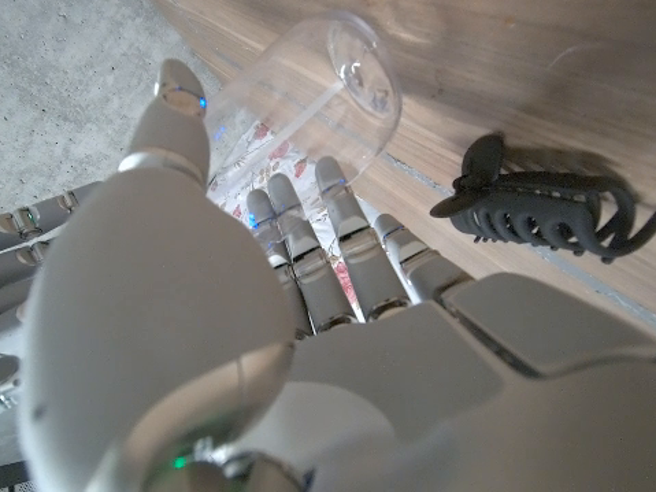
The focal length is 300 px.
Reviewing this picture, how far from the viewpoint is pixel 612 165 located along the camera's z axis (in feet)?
0.471

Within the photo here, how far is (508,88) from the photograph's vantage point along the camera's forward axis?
0.147 meters

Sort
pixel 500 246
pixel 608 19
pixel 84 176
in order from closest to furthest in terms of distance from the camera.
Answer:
pixel 608 19
pixel 500 246
pixel 84 176

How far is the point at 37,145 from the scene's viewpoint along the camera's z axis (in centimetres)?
57.2

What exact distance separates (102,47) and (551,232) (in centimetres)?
78.9

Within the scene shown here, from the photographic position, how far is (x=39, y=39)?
1.624 ft

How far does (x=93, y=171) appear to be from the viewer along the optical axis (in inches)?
26.57

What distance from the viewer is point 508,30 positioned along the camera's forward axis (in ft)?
0.409

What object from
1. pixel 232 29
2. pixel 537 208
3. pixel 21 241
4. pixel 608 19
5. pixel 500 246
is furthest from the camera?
pixel 232 29

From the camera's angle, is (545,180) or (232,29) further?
(232,29)

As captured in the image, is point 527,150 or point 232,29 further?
point 232,29

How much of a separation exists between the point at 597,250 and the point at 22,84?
0.839 m

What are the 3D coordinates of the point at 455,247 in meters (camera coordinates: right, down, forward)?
(0.154, 0.002, 0.411)

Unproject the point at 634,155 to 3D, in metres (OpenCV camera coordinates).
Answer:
(0.110, -0.030, 0.133)

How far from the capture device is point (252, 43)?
338 millimetres

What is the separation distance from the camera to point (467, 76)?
0.517ft

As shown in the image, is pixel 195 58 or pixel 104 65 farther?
pixel 195 58

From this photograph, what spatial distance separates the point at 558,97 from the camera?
5.28 inches

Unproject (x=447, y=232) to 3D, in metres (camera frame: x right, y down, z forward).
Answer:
(0.135, -0.014, 0.385)

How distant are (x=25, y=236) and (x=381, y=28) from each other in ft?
0.813

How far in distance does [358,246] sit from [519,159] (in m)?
0.112

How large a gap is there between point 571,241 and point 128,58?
2.614ft
